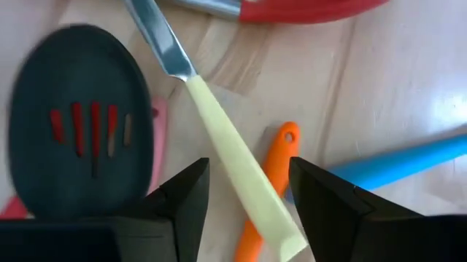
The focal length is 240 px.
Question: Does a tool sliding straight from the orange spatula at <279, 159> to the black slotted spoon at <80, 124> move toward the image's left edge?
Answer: yes

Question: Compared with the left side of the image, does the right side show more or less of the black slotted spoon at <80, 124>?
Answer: less

